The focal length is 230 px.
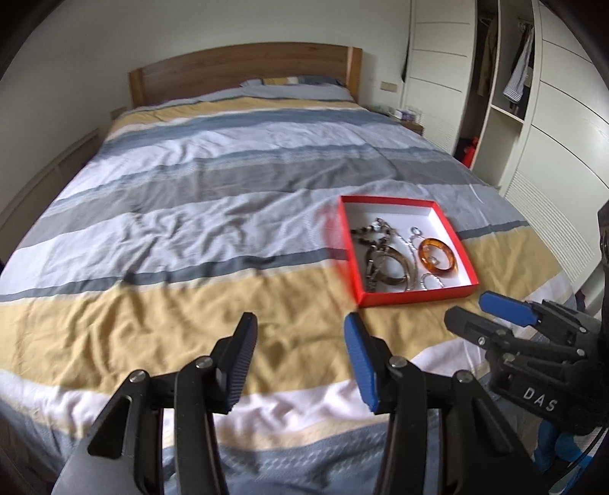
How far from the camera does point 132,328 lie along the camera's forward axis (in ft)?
0.792

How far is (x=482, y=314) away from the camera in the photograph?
10.88 inches

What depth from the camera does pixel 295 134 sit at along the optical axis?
0.759 metres

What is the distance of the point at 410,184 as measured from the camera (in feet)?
1.668

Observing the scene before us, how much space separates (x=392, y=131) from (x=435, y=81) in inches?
42.18

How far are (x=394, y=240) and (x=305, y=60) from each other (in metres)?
1.735

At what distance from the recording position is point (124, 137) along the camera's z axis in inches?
35.44

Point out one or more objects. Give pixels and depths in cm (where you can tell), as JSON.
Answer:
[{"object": "amber bangle", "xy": [437, 256]}, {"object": "shallow red box", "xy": [416, 298], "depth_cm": 29.1}, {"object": "wooden headboard", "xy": [243, 68], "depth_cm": 127.7}, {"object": "bed", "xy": [190, 213], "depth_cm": 41.6}]

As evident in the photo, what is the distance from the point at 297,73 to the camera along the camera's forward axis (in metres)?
1.381

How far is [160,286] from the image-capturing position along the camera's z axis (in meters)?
0.297

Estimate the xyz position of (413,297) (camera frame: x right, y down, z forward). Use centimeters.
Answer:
(15.1, 5.5, 28.8)

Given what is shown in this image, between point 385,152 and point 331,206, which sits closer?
point 331,206

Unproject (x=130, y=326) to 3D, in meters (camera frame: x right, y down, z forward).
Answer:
(-0.229, 0.094, 0.242)

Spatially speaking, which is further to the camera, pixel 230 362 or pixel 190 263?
pixel 190 263

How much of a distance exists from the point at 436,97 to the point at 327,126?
1.247 meters

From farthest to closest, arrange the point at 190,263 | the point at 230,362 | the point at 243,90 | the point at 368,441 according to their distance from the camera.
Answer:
the point at 243,90 → the point at 190,263 → the point at 368,441 → the point at 230,362

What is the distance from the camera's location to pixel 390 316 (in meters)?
0.286

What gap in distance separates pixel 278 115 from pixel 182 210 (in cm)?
82.1
